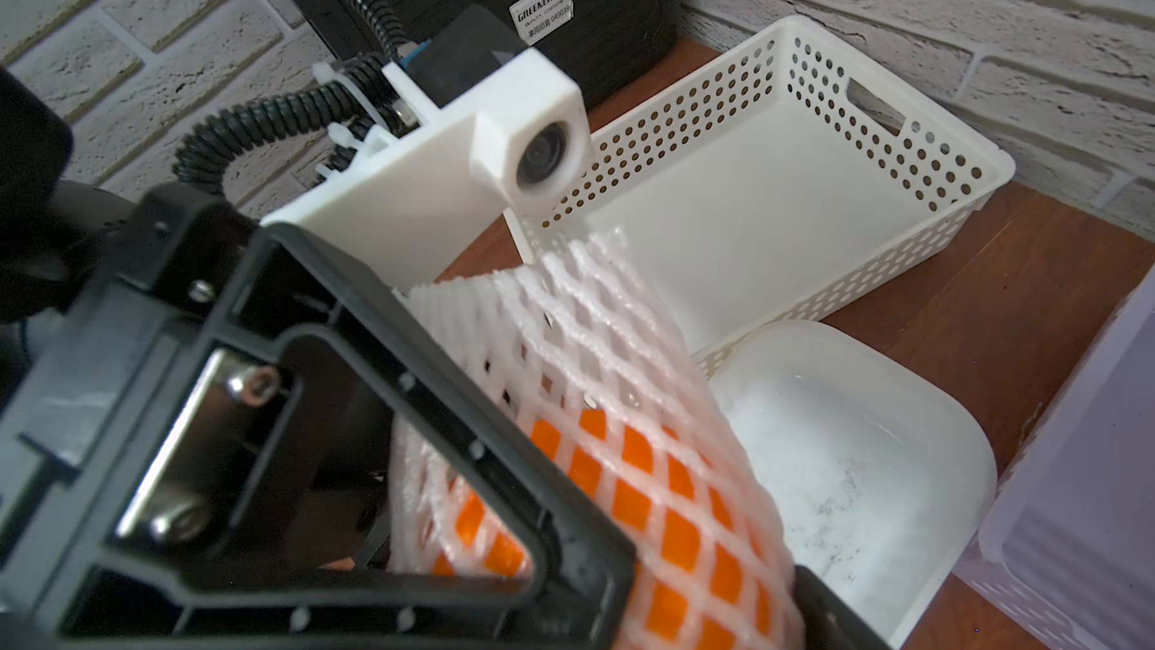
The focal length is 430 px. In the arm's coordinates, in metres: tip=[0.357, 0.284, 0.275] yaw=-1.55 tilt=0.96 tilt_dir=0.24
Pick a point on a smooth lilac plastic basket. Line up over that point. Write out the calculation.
Smooth lilac plastic basket: pixel (1101, 554)
Where the gripper would land: (700, 584)
Gap right in the image ≈ 0.240 m
Gap up in the image ≈ 0.019 m
Image right, in the arm's axes = (cos(yaw), sin(yaw)) = (cos(-1.55), sin(-1.55)) = (0.021, -1.000)
Image up, in the arm's axes = (-sin(yaw), cos(yaw)) = (1.000, 0.021)
Move = gap right * image right + gap up * image up = 0.240 * (0.021, -1.000) + 0.019 * (1.000, 0.021) = (0.024, -0.240) m
New position = tip + move = (0.357, 0.284) + (0.024, -0.240) = (0.381, 0.044) m
Distance to move = sqrt(0.024^2 + (-0.240)^2) = 0.241 m
Lined up before the move (within 0.02 m)? 0.241 >= 0.02, so no
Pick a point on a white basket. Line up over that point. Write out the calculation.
White basket: pixel (762, 200)
Where the gripper would land: (700, 584)
Gap right in the image ≈ 0.091 m
Gap up in the image ≈ 0.321 m
Image right, in the arm's axes = (cos(yaw), sin(yaw)) = (cos(-1.55), sin(-1.55)) = (0.021, -1.000)
Image up, in the arm's axes = (-sin(yaw), cos(yaw)) = (1.000, 0.021)
Move = gap right * image right + gap up * image up = 0.091 * (0.021, -1.000) + 0.321 * (1.000, 0.021) = (0.323, -0.084) m
New position = tip + move = (0.357, 0.284) + (0.323, -0.084) = (0.680, 0.200) m
Distance to move = sqrt(0.323^2 + (-0.084)^2) = 0.334 m
Lined up before the move (within 0.02 m)? 0.334 >= 0.02, so no
